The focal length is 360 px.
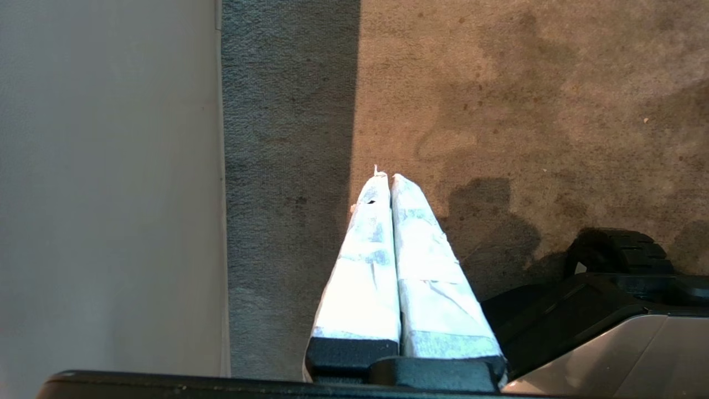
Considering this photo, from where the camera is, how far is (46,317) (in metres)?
0.142

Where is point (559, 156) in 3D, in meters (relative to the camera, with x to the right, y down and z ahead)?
(0.290, -0.074, 0.506)

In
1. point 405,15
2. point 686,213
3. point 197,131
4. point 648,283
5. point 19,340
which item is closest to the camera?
point 19,340

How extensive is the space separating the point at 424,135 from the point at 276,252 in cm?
28.5

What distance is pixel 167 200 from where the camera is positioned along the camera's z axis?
0.235 metres

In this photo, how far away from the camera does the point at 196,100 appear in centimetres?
28.0

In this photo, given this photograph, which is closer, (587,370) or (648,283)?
(587,370)

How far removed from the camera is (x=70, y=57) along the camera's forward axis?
147 mm

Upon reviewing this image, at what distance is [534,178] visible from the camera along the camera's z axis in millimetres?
515

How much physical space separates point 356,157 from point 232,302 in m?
0.311

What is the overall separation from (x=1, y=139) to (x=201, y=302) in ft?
0.688

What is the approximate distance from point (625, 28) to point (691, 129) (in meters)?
0.171

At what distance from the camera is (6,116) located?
0.401ft

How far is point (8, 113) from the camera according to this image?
123 mm

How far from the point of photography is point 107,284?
17.6 centimetres

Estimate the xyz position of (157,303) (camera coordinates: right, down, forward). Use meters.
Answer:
(-0.126, 0.060, 0.227)

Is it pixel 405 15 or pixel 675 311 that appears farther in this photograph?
pixel 405 15

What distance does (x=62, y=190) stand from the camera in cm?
14.5

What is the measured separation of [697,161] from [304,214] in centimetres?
56.4

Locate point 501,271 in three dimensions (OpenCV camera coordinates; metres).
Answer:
(0.227, 0.098, 0.557)

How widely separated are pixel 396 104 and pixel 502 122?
0.150m

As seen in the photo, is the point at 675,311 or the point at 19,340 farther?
the point at 675,311

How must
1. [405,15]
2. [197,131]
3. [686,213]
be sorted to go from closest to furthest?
1. [197,131]
2. [405,15]
3. [686,213]
